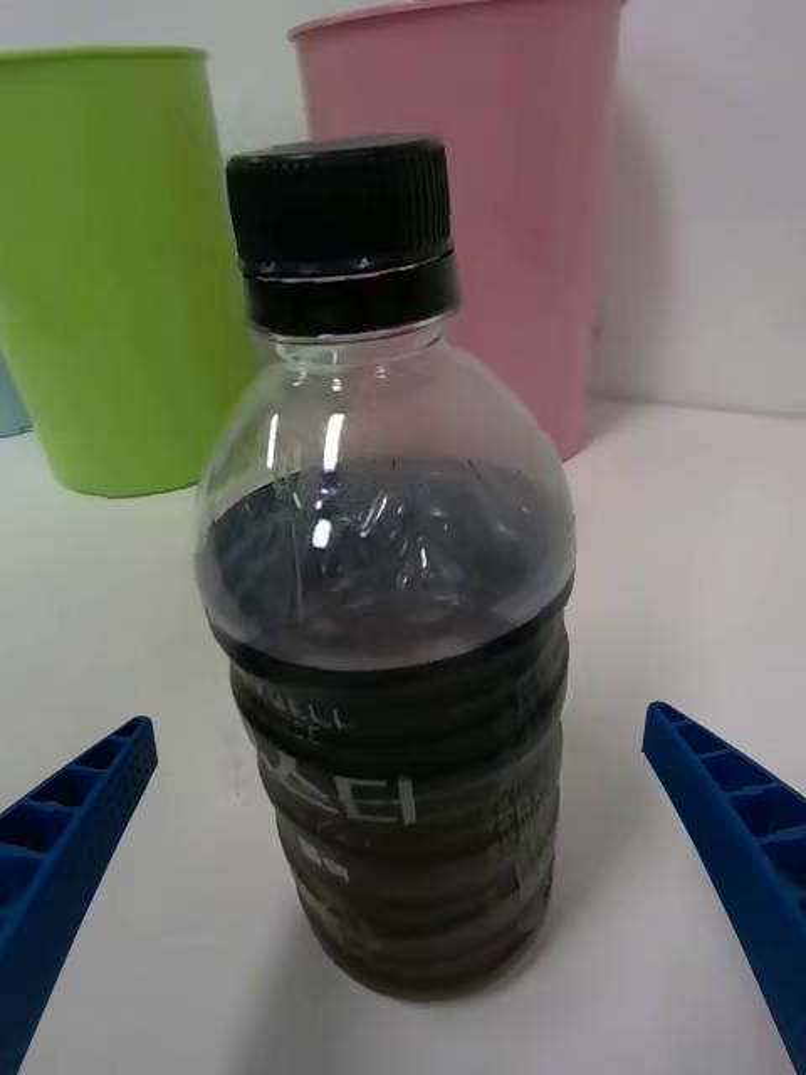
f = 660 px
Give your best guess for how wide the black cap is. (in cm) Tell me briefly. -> 2.9 centimeters wide.
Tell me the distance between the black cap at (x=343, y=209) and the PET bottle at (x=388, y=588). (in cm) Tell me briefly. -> Around 4.9 centimeters.
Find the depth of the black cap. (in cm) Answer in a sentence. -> The black cap sits about 8.0 centimeters away.
